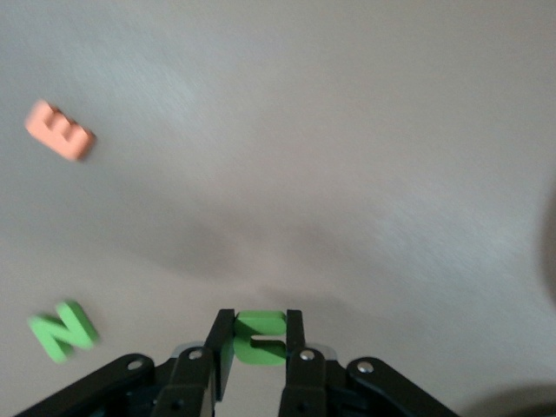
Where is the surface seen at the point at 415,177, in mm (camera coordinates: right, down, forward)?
(86, -22, 213)

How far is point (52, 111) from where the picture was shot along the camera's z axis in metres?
0.195

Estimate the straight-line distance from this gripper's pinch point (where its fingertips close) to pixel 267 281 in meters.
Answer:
0.058

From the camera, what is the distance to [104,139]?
8.00 inches

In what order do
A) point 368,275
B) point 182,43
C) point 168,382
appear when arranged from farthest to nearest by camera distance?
1. point 368,275
2. point 182,43
3. point 168,382

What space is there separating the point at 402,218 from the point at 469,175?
51mm

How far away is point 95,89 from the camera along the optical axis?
0.199 m

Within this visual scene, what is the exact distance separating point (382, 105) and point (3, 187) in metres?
0.238

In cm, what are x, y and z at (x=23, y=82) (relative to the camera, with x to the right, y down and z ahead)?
(-15.1, -7.7, 19.7)

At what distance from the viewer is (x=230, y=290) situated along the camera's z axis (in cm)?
22.0

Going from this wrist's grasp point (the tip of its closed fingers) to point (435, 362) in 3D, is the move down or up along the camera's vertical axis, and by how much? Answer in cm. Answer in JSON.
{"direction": "down", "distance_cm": 4.3}

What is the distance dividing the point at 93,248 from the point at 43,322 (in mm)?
59

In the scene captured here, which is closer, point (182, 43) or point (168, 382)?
point (168, 382)

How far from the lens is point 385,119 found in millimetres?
207

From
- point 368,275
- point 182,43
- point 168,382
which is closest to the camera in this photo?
point 168,382

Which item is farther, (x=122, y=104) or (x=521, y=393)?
(x=521, y=393)

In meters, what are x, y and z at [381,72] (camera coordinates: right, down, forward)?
(0.061, -0.084, 0.203)

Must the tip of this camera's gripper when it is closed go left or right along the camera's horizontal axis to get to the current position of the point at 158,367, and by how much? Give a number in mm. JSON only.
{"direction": "left", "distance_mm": 34}

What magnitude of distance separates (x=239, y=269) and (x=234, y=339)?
0.232 feet

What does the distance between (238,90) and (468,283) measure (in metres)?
0.196

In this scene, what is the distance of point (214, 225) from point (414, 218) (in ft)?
0.423

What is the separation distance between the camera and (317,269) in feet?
0.722

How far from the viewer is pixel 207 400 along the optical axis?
0.323 ft

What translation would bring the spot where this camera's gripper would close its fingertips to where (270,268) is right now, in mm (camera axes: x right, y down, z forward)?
(4, -26, 55)

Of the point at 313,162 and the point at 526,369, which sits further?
the point at 526,369

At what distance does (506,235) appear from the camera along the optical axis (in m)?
0.221

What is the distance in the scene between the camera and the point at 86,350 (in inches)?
8.81
